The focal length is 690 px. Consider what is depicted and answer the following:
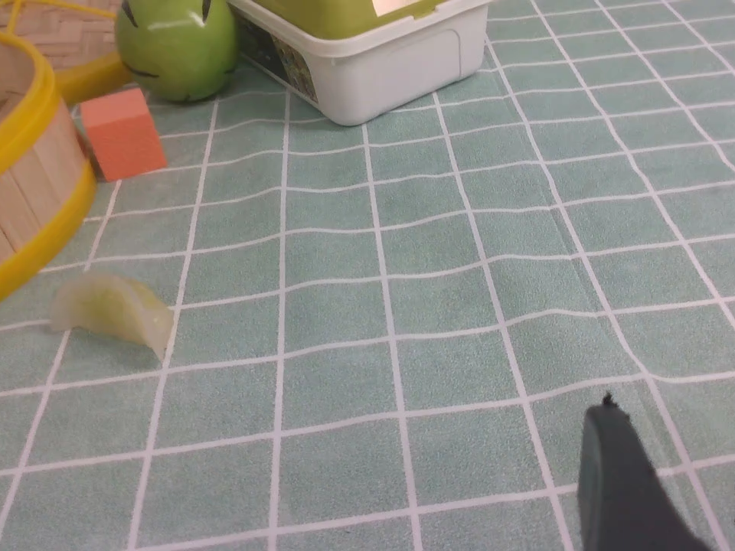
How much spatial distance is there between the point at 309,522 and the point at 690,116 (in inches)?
13.02

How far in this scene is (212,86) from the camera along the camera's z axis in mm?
468

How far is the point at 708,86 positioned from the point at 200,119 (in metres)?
0.329

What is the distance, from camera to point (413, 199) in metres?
0.378

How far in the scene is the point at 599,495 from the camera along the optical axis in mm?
84

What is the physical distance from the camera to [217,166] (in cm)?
42.0

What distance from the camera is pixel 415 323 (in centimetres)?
30.8

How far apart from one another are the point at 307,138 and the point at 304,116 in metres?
0.027

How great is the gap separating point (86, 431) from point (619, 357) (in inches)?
8.55

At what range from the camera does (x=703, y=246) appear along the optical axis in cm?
32.7

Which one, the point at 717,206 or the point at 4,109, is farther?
the point at 4,109

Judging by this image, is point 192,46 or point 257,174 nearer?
point 257,174

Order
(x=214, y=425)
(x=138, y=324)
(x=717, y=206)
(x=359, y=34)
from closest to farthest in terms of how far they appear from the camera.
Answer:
(x=214, y=425), (x=138, y=324), (x=717, y=206), (x=359, y=34)

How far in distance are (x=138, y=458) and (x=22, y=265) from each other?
138 millimetres

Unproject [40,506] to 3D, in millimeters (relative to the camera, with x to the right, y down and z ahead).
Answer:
(-119, 84, 260)

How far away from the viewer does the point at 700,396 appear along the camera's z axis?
0.264 metres

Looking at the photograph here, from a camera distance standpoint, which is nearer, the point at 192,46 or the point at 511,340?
the point at 511,340

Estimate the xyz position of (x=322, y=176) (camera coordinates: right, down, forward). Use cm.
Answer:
(-2.6, -5.7, 40.2)

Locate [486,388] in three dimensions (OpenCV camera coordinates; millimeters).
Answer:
(48, 46, 277)

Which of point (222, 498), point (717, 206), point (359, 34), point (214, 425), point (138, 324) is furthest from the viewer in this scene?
point (359, 34)

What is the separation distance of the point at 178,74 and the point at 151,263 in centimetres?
15.3

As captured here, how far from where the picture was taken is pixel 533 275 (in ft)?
1.063

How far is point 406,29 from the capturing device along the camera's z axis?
0.413m
